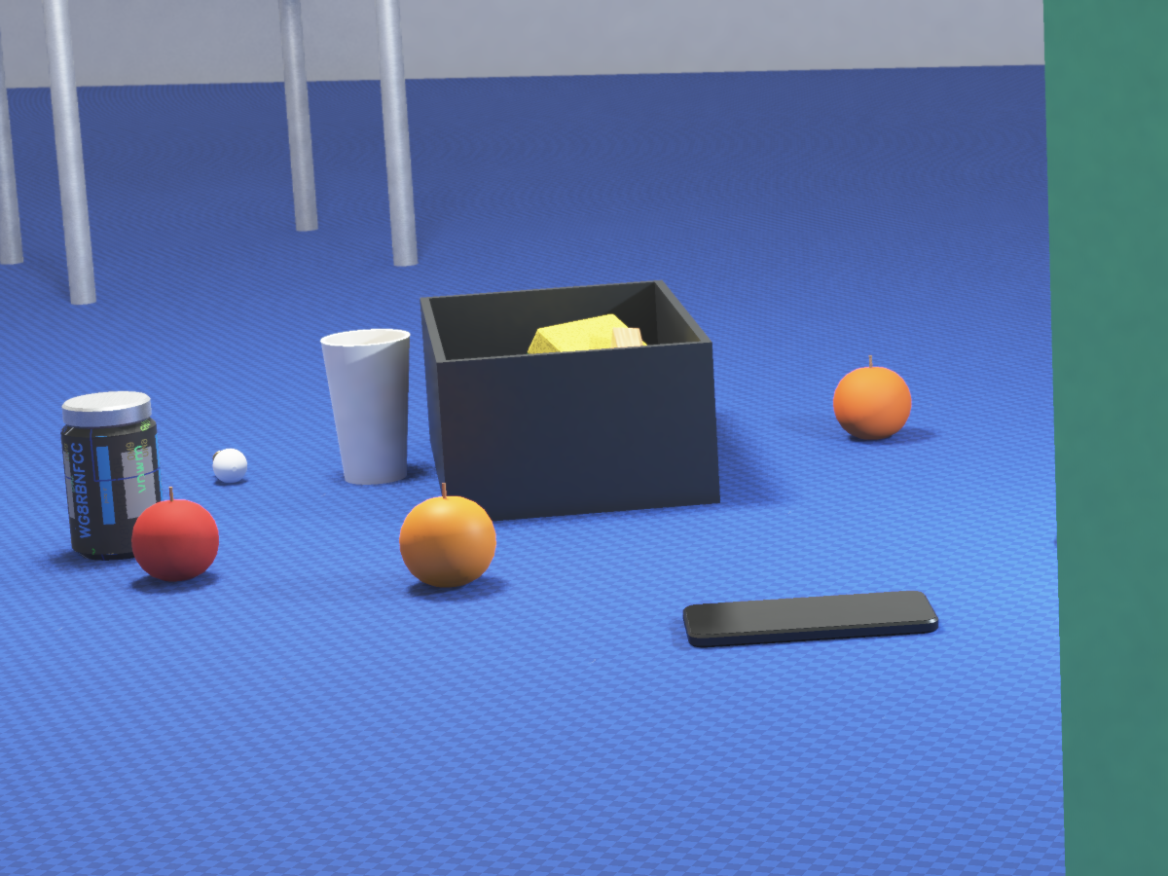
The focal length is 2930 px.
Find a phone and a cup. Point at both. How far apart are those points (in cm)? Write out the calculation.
Phone: at (809, 618), depth ≈ 179.9 cm
Cup: at (370, 402), depth ≈ 225.3 cm
Offset in the image plane ≈ 33.3 cm
Depth offset = 225.3 - 179.9 = 45.4 cm
Straight-line distance = sqrt(offset in the image plane^2 + depth offset^2) = sqrt(33.3^2 + 45.4^2) = 56.3 cm
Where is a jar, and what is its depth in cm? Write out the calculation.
Location: (109, 470)
Edges: (104, 392), (121, 558)
Size in pixels = sqrt((121 - 104)^2 + (558 - 392)^2) = 167 px
Physical size ≈ 12.0 cm
Depth = focal length * physical size / size in pixels = 2930 * 12.0 / 167 = 210.5 cm
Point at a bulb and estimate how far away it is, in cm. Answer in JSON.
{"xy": [229, 465], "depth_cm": 229.2}
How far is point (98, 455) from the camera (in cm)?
206.0
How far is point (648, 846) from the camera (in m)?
1.444
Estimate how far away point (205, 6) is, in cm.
598.3
